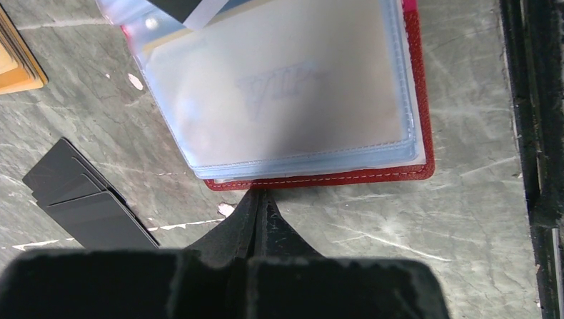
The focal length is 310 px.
Need depth of the card holder at (371, 175) from the camera. Roughly is fine.
5 inches

depth from camera for the bench at (464, 221)
Roughly is fine.
5 inches

Could you estimate how far point (520, 295) is from the camera? Roughly is fine.
5 inches

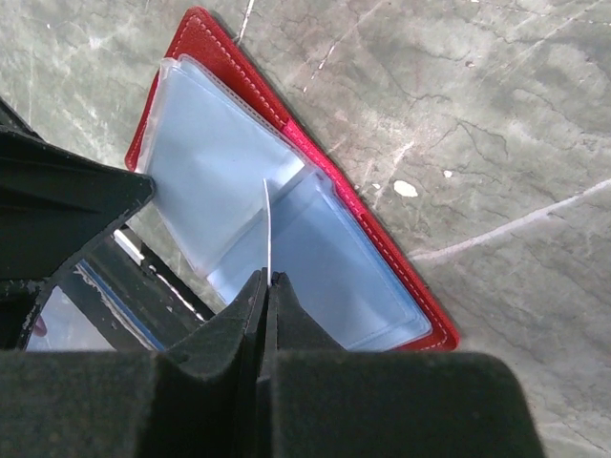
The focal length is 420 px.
Need depth of the open card holder at (351, 262) from the camera. Roughly is fine.
6 inches

depth from camera for point (24, 147)
Roughly is fine.
6 inches

Could you estimate how far point (604, 56) is from the camera? Roughly is fine.
4 inches

